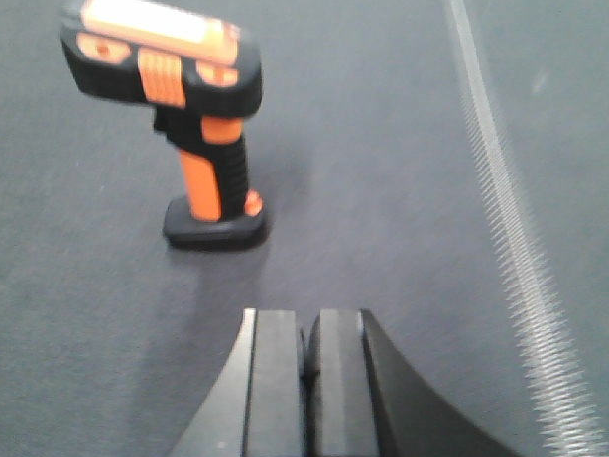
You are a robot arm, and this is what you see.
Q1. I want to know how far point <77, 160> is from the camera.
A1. 45 centimetres

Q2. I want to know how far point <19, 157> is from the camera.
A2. 45 centimetres

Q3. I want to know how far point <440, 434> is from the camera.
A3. 7 centimetres

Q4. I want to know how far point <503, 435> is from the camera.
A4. 29 centimetres

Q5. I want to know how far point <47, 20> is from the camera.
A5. 62 centimetres

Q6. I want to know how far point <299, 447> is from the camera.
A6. 8 centimetres

